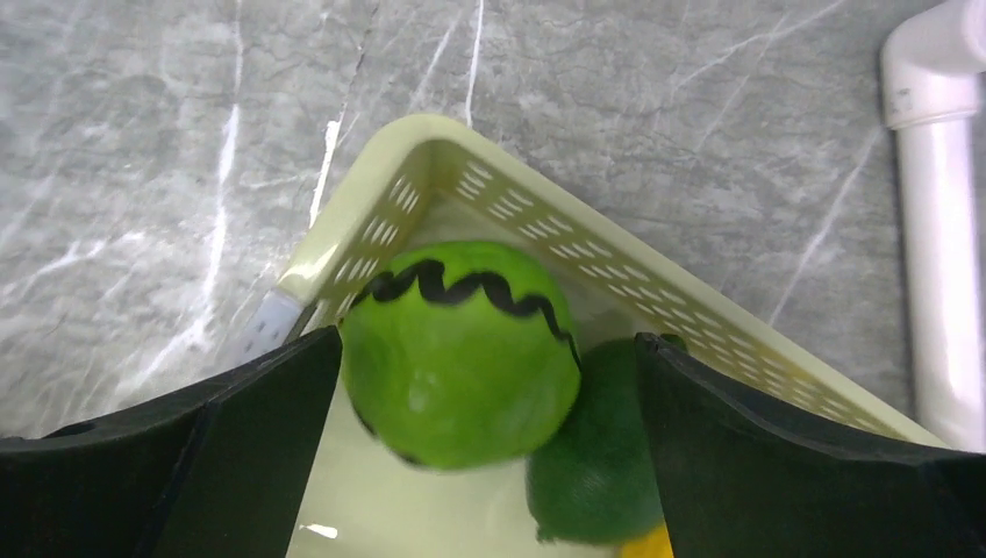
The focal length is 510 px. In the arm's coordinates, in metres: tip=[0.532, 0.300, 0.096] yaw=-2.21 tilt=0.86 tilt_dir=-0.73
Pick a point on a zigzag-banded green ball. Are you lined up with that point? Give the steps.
Zigzag-banded green ball: at (461, 372)
Where the gripper would land if lowered straight down: (482, 340)
Error right in the picture: about -0.007 m
Error up in the picture: about -0.006 m
Picture right, in the arm's axes = (cos(yaw), sin(yaw)) = (cos(-2.21), sin(-2.21)) = (-0.597, -0.803)
Picture up, in the arm's axes = (-sin(yaw), cos(yaw)) = (0.803, -0.597)
Move = error right * picture right + error up * picture up = -0.007 * (-0.597, -0.803) + (-0.006) * (0.803, -0.597) = (-0.001, 0.009) m
Target = tip + move = (0.532, 0.300) + (-0.001, 0.009) = (0.531, 0.309) m
Length of the move = sqrt((-0.001)^2 + 0.009^2) = 0.009 m
Lined up (within 0.02 m)? 0.009 < 0.02, so yes
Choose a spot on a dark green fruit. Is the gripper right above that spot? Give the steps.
Dark green fruit: at (593, 488)
Where the gripper would land if lowered straight down: (482, 340)
Error right in the picture: about 0.040 m
Error up in the picture: about -0.055 m
Picture right, in the arm's axes = (cos(yaw), sin(yaw)) = (cos(-2.21), sin(-2.21)) = (-0.597, -0.803)
Picture up, in the arm's axes = (-sin(yaw), cos(yaw)) = (0.803, -0.597)
Move = error right * picture right + error up * picture up = 0.040 * (-0.597, -0.803) + (-0.055) * (0.803, -0.597) = (-0.068, 0.001) m
Target = tip + move = (0.532, 0.300) + (-0.068, 0.001) = (0.464, 0.301) m
Length of the move = sqrt((-0.068)^2 + 0.001^2) = 0.068 m
Lined up (within 0.02 m)? 0.068 >= 0.02, so no
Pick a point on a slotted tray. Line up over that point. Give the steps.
Slotted tray: at (651, 279)
Where the gripper would land if lowered straight down: (482, 340)
Error right in the picture: about 0.055 m
Error up in the picture: about 0.018 m
Picture right, in the arm's axes = (cos(yaw), sin(yaw)) = (cos(-2.21), sin(-2.21)) = (-0.597, -0.803)
Picture up, in the arm's axes = (-sin(yaw), cos(yaw)) = (0.803, -0.597)
Move = error right * picture right + error up * picture up = 0.055 * (-0.597, -0.803) + 0.018 * (0.803, -0.597) = (-0.018, -0.055) m
Target = tip + move = (0.532, 0.300) + (-0.018, -0.055) = (0.514, 0.245) m
Length of the move = sqrt((-0.018)^2 + (-0.055)^2) = 0.058 m
Lined up already (within 0.02 m)? 0.058 >= 0.02, so no
